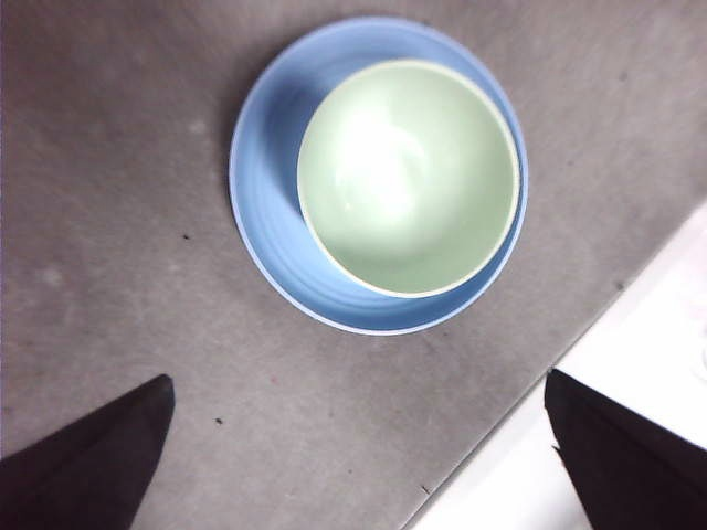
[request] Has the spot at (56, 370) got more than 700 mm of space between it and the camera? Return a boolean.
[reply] false
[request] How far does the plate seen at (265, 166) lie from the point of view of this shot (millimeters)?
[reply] That's 322 mm.
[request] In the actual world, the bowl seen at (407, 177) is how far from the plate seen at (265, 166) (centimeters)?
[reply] I'd say 10 cm.
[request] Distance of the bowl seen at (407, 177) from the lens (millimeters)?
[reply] 349 mm.
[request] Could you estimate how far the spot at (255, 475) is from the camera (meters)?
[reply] It's 0.34 m away.
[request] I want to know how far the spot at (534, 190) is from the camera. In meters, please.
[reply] 0.38 m from the camera.
